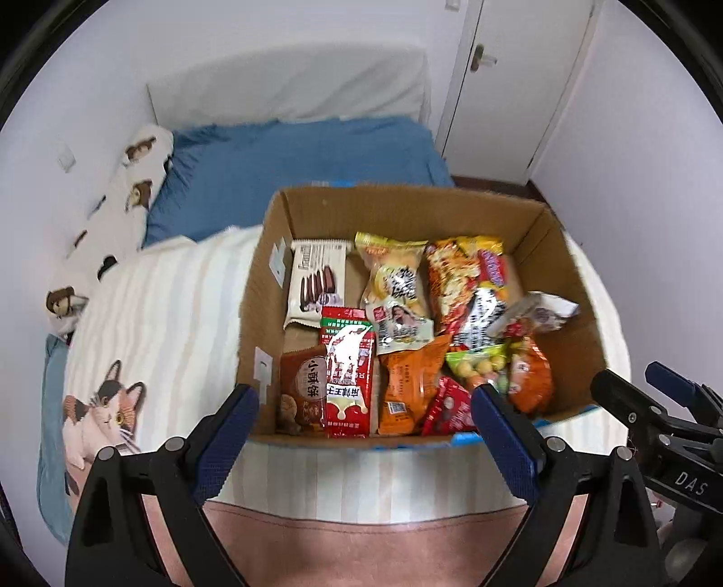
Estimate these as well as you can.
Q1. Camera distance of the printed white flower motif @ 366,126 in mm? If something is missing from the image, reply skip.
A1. skip

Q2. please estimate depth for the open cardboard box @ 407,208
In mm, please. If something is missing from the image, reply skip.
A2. 300 mm.

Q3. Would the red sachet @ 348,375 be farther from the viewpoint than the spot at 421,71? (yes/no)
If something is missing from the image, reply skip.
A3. No.

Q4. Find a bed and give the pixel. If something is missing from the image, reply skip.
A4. 136,294

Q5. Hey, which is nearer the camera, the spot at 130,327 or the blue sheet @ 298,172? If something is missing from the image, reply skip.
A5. The spot at 130,327.

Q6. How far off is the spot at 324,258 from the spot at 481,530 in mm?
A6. 374 mm.

